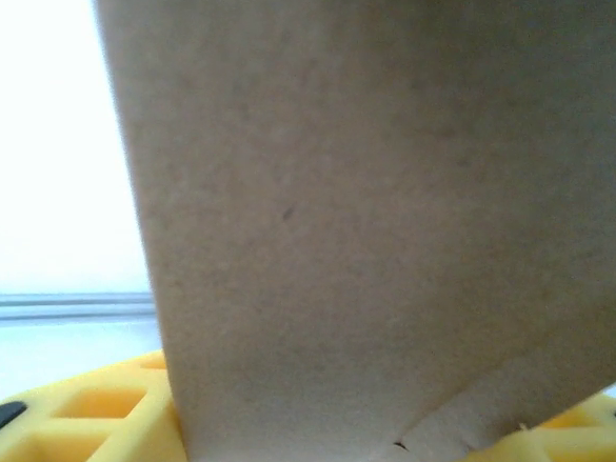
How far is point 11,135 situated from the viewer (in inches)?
17.22

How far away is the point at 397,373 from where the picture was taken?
0.062 metres

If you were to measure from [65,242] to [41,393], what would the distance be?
56.7 centimetres

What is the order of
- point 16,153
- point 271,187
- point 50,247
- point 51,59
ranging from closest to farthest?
point 271,187 → point 51,59 → point 16,153 → point 50,247

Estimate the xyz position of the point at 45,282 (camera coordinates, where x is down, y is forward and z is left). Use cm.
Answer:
(7.4, 59.3, 37.6)

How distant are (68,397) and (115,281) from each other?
25.09 inches

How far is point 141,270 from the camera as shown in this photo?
0.650 meters

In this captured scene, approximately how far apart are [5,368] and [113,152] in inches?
12.40

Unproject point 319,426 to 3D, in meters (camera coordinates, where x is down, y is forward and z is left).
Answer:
(0.035, 0.074, -0.002)

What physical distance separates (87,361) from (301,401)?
2.041 ft

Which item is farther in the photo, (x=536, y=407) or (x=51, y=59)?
(x=51, y=59)

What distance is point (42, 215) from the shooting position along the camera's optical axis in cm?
51.6

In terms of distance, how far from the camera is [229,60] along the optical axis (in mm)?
37

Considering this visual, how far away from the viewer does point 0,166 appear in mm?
456

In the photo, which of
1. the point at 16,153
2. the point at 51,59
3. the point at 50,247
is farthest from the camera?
the point at 50,247

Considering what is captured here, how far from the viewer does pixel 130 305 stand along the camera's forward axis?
0.666m

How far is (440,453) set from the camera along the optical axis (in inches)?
2.47

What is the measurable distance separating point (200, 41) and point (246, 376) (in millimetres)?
46

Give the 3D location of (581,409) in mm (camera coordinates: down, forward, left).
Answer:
(28, 63, -43)

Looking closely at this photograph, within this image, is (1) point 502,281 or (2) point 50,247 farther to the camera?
(2) point 50,247

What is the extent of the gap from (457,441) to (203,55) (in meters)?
0.058

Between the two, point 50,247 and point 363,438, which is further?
point 50,247

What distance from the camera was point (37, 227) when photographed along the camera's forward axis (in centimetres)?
52.6
